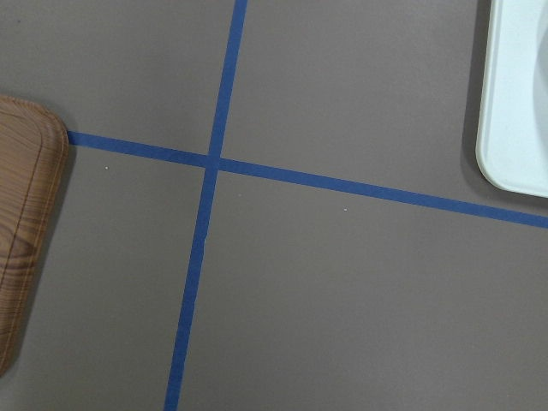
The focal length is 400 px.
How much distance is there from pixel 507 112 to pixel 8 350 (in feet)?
1.454

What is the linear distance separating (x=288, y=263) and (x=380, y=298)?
0.081 metres

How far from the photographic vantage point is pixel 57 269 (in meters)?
0.298

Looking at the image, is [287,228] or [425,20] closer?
[287,228]

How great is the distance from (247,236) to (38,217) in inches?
6.11

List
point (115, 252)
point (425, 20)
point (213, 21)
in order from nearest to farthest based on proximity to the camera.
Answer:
1. point (115, 252)
2. point (213, 21)
3. point (425, 20)

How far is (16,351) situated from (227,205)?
0.616ft

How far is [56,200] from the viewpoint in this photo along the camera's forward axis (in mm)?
302

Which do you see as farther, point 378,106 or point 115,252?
point 378,106

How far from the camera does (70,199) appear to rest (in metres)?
0.303

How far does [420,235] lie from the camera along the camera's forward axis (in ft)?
1.093

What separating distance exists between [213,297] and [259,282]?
0.037m

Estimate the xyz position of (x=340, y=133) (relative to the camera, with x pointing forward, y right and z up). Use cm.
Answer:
(33.1, 5.5, 6.2)

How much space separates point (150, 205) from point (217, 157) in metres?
0.064

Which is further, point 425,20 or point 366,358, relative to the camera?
point 425,20

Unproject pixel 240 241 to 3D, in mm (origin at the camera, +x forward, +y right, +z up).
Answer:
(315, -27, -26)

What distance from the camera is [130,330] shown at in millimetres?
301

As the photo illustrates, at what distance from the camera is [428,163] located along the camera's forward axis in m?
0.338

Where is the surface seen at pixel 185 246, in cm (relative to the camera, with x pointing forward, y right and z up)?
(31.0, -6.9, -3.0)

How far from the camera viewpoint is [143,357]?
301 mm

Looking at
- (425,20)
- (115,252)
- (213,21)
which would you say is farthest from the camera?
(425,20)

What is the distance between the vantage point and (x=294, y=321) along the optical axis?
1.037 ft

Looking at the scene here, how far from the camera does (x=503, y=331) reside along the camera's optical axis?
1.101ft
